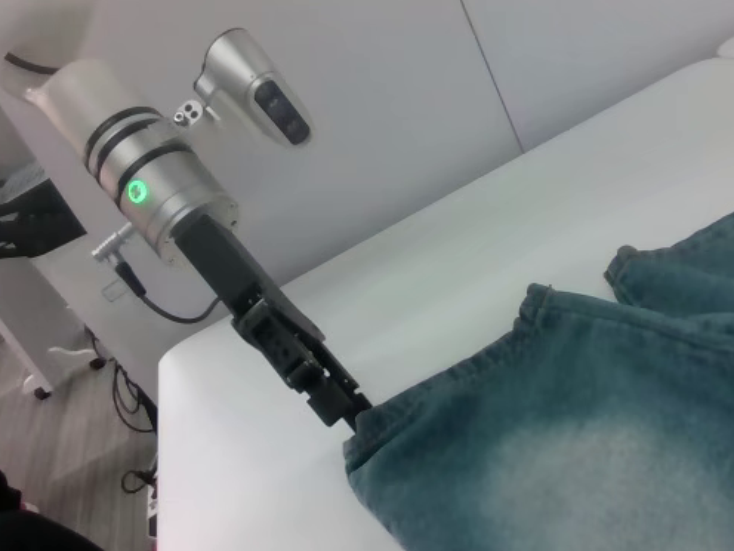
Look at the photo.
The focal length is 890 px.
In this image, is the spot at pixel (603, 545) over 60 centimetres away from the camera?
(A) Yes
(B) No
B
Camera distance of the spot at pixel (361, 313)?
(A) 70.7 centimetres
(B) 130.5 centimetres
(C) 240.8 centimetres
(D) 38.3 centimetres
A
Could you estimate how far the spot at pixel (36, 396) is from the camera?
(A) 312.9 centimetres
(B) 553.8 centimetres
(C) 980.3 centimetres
A
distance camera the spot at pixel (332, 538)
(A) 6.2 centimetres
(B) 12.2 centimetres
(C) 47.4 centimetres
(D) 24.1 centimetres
C
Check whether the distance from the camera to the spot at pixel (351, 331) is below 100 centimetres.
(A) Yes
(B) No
A
